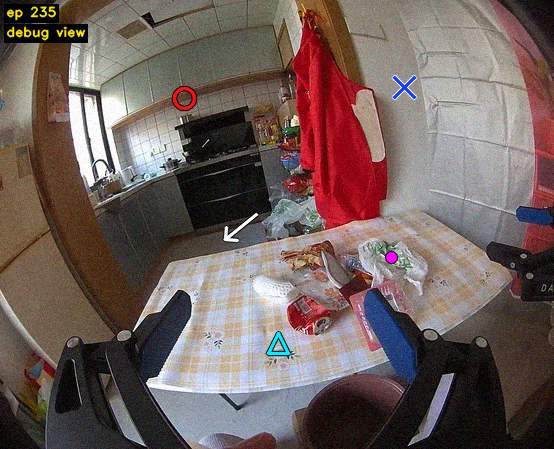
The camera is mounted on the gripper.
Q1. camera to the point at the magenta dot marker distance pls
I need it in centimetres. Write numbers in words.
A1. forty-nine centimetres

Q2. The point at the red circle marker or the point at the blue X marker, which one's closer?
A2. the point at the blue X marker

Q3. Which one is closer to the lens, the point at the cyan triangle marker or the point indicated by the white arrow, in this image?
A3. the point at the cyan triangle marker

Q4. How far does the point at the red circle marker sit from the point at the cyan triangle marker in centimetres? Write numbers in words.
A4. two hundred sixty-six centimetres

